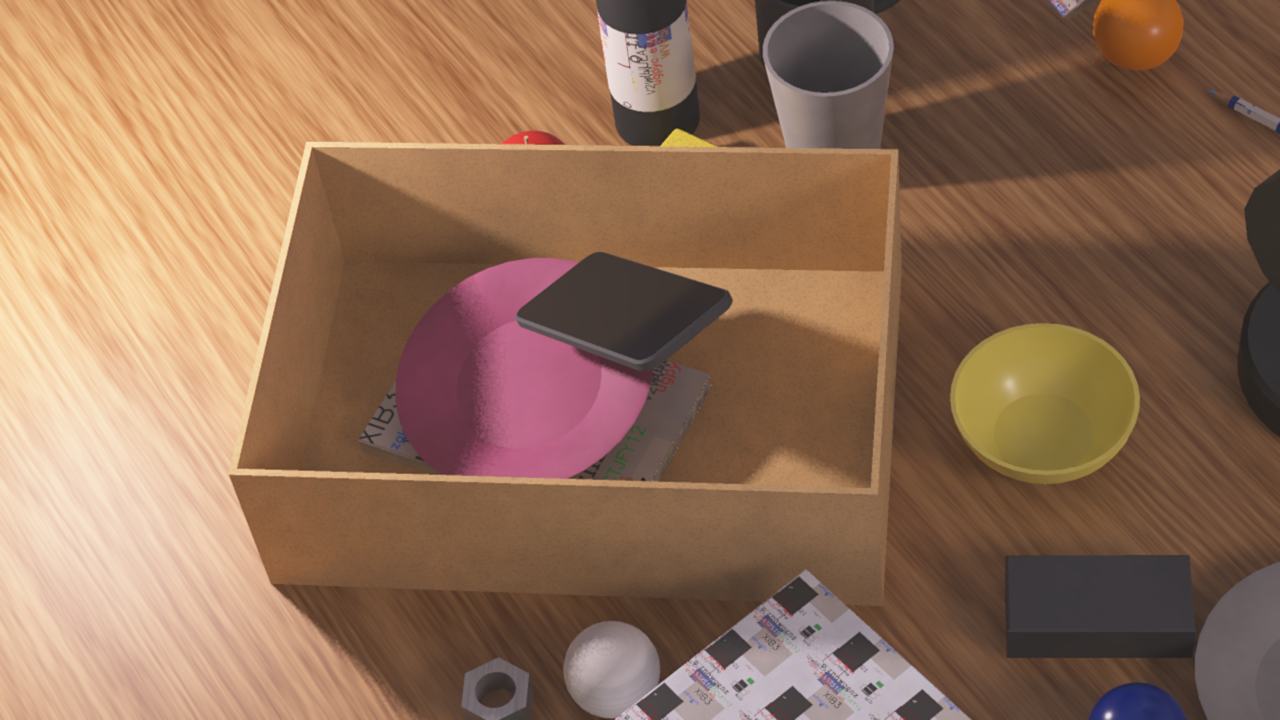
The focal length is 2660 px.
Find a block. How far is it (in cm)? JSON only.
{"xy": [1099, 606], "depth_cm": 155.4}
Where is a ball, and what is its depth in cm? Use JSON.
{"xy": [610, 668], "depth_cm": 153.6}
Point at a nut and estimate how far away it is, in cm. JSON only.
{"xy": [496, 680], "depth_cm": 158.8}
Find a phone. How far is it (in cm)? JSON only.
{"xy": [624, 310], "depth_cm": 162.9}
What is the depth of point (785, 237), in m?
1.74
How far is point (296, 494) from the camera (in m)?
1.57
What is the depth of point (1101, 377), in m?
1.67
